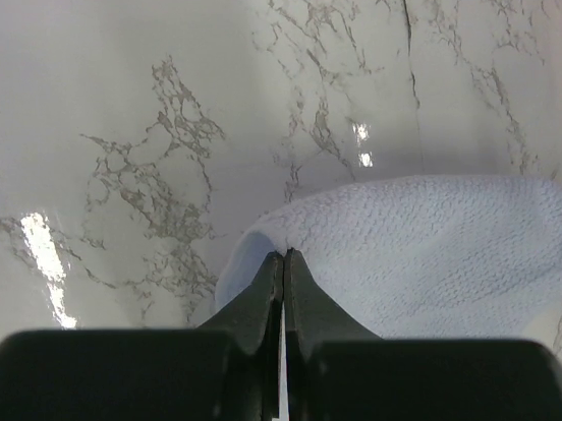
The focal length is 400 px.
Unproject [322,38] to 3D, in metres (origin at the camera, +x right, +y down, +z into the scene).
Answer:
(0.024, -0.098, 0.226)

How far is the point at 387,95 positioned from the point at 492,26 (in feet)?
0.336

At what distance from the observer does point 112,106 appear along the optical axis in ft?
0.623

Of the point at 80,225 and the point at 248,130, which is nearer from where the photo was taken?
the point at 80,225

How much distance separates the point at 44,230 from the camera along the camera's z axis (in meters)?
0.186

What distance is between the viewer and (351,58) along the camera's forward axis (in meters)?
0.236

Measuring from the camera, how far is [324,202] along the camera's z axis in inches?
6.59

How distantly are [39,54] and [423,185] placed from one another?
0.182 metres

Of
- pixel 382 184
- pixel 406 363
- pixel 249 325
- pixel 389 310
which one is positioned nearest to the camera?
pixel 406 363

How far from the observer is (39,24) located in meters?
0.174

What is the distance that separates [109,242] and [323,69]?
150 mm

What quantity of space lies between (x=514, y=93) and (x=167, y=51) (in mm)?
250

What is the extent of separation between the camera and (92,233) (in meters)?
0.195

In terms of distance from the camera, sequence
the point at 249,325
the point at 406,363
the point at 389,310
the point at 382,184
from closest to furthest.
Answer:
the point at 406,363 → the point at 249,325 → the point at 382,184 → the point at 389,310

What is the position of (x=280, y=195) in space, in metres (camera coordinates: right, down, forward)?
(0.000, -0.008, 0.230)

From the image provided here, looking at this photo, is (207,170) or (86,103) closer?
(86,103)

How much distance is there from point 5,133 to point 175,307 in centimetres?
11.5

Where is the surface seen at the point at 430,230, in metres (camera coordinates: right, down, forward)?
(0.072, 0.010, 0.192)

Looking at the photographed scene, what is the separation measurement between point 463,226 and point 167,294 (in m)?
0.158

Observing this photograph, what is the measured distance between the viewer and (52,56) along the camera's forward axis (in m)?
0.178

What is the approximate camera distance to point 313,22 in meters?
0.223

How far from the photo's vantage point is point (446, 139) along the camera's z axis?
27.3cm

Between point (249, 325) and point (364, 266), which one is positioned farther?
point (364, 266)
